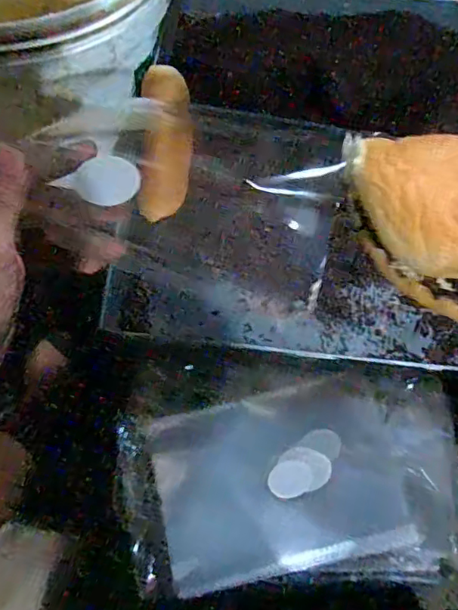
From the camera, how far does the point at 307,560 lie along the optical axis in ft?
1.634

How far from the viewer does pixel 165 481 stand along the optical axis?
508mm

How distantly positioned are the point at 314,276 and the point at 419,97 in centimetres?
30.1

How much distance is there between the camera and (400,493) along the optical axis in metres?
0.496

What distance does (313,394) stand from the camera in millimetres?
529

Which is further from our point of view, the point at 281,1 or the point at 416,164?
the point at 281,1

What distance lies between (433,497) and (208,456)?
20.4cm

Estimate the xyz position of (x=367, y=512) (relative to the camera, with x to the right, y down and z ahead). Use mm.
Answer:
(125, 184, 500)

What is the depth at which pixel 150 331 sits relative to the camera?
1.725 ft

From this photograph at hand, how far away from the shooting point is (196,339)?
53.9 centimetres

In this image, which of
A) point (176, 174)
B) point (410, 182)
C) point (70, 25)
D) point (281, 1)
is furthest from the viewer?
point (281, 1)

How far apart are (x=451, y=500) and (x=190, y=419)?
242 millimetres

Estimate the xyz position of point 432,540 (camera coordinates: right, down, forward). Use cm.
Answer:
(17.6, 20.1, 48.2)

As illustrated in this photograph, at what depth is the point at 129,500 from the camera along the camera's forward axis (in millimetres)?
498

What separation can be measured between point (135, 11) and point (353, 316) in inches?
14.83

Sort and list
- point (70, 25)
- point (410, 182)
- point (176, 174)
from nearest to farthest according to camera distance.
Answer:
point (410, 182)
point (70, 25)
point (176, 174)

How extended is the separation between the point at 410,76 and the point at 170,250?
1.312 feet

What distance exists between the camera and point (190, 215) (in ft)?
1.836

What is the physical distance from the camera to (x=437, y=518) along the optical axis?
19.04 inches

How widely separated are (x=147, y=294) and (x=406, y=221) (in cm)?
35.3

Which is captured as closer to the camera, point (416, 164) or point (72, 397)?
point (416, 164)

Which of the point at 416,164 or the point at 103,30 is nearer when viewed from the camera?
the point at 416,164

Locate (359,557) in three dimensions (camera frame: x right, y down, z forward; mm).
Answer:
(115, 220, 493)
